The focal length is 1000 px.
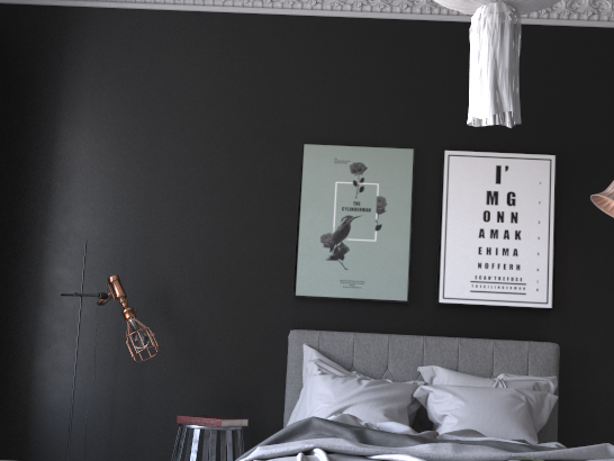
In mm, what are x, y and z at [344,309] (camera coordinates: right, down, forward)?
(257, 540, 6779)

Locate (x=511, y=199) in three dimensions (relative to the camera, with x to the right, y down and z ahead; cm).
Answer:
(139, -21, 677)

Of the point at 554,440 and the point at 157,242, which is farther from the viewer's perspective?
the point at 157,242

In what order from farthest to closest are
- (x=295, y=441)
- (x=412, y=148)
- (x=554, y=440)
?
1. (x=412, y=148)
2. (x=554, y=440)
3. (x=295, y=441)

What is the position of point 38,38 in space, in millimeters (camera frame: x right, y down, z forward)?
(-1909, -1365, 7169)

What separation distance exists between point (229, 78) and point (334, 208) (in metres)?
1.20

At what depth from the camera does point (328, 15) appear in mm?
7063

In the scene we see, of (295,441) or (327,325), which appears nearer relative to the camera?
(295,441)

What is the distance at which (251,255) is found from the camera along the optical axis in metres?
6.87

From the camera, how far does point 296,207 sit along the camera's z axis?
690 cm

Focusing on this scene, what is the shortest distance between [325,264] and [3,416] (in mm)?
2413

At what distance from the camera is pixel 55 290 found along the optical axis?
6904 millimetres

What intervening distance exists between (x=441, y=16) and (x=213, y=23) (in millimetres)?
1614

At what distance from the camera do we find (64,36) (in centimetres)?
716

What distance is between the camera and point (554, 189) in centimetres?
676

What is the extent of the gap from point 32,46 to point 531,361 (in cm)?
411

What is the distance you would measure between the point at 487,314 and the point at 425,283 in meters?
0.46

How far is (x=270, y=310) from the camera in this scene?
6.81 metres

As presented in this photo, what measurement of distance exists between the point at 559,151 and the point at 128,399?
11.2 ft

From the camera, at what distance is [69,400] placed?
22.3ft

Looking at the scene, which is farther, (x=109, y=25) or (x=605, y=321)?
(x=109, y=25)

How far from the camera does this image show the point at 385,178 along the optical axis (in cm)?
684

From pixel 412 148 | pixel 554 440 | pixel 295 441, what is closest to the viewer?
pixel 295 441
